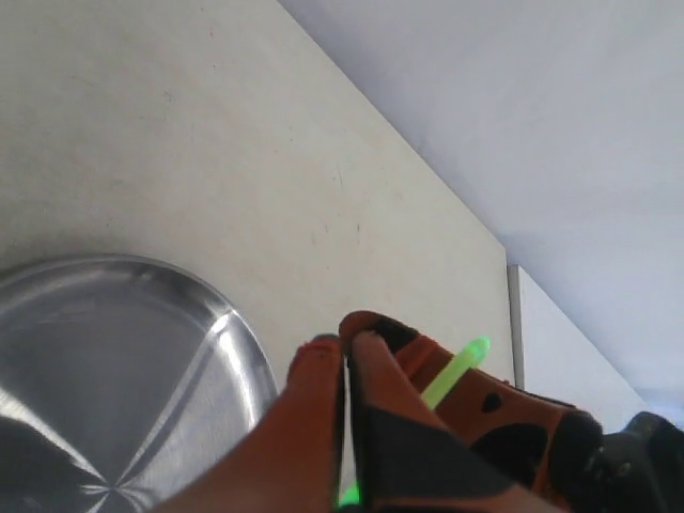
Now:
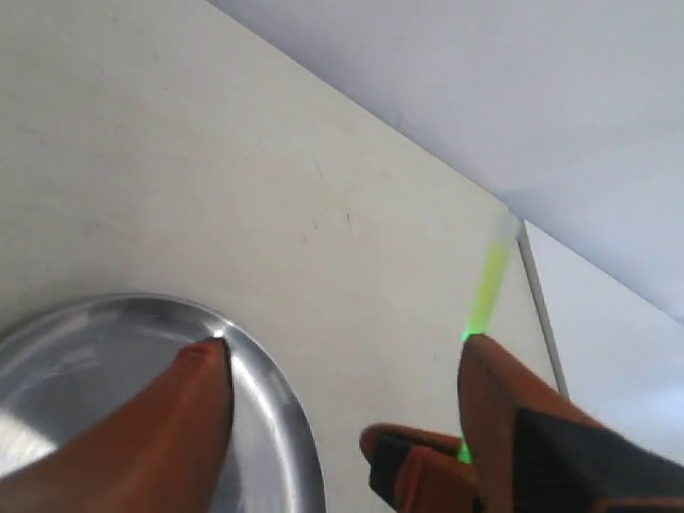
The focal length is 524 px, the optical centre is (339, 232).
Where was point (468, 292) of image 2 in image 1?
[456, 326]
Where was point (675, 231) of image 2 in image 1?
[662, 308]
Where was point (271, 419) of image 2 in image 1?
[250, 409]
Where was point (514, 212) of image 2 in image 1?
[510, 257]
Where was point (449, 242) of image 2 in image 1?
[447, 273]
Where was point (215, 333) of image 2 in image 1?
[215, 315]
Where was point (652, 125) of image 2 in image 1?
[663, 202]
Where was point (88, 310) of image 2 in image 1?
[99, 265]
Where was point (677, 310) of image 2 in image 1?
[644, 386]
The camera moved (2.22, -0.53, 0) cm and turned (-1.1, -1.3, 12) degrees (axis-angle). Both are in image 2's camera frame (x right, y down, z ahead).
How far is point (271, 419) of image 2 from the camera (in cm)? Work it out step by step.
Same point in image 1: (250, 409)
Lens distortion: small
Corrected for the turn = (250, 409) rotated by (1.1, 1.3, -12) degrees = (300, 411)
Disparity in x = 300 − 271 = 29 px
Pixels from centre = 300 − 339 = -39 px
Depth = (focal length × move right − pixels from centre × move ahead) ÷ disparity = (524 × 2.22 − (-39) × 0) ÷ 29 = (1163.28 − 0) ÷ 29 = 1163.28 ÷ 29 = 40.1 cm
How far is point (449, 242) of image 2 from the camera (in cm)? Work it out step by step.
Same point in image 1: (447, 273)
Lens distortion: small
Corrected for the turn = (447, 273) rotated by (1.1, 1.3, -12) degrees = (464, 238)
Disparity in x = 464 − 449 = 15 px
Pixels from centre = 464 − 339 = 125 px
Depth = (focal length × move right − pixels from centre × move ahead) ÷ disparity = (524 × 2.22 − 125 × 0) ÷ 15 = (1163.28 − 0) ÷ 15 = 1163.28 ÷ 15 = 77.6 cm
